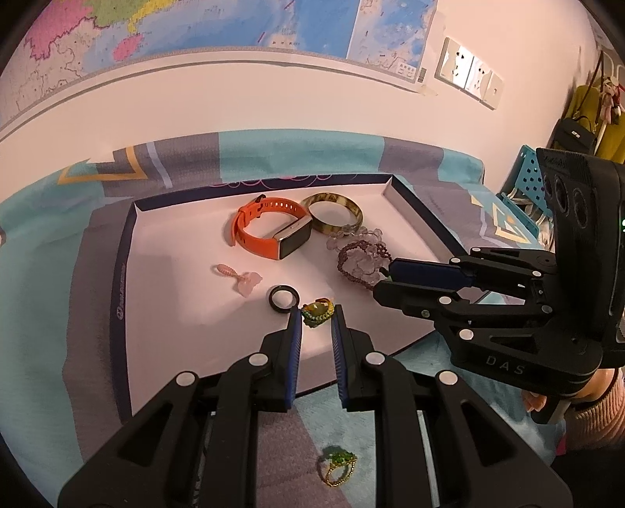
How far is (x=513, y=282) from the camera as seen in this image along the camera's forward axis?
0.121 m

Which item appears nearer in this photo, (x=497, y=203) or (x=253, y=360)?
(x=253, y=360)

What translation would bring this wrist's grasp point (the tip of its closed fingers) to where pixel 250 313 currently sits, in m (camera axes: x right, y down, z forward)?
(-0.044, 0.008, 0.030)

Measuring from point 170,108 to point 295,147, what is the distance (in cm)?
17.6

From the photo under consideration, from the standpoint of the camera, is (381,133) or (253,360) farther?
(381,133)

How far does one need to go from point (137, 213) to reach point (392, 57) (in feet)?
1.264

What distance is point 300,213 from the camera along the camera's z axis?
222 mm

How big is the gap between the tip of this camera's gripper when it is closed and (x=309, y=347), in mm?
36

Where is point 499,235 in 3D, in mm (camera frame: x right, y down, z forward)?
(300, -28, 305)

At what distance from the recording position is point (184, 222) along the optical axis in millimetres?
202

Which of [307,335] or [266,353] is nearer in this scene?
[266,353]

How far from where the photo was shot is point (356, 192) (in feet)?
0.918

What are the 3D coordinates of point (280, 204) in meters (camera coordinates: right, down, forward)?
(-0.033, -0.046, 0.231)

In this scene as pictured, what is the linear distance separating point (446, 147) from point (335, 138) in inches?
11.31

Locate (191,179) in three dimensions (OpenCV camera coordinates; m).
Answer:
(-0.157, -0.093, 0.269)

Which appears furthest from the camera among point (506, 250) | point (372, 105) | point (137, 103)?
point (372, 105)

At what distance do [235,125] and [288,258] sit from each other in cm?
19.6

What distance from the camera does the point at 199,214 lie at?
0.690 feet

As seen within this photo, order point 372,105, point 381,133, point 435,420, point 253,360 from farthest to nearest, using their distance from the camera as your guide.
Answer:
point 381,133
point 372,105
point 253,360
point 435,420

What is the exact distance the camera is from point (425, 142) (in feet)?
1.321

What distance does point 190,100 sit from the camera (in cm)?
21.5

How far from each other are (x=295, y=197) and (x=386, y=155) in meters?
0.212

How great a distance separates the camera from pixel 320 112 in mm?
296

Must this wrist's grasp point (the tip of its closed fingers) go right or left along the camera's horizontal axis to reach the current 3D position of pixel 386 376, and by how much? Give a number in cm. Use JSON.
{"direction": "right", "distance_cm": 2.4}

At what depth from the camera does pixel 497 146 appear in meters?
0.493

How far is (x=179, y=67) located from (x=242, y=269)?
242 mm

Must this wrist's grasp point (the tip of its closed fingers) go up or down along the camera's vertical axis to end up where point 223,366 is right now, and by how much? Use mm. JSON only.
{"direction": "down", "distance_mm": 37}
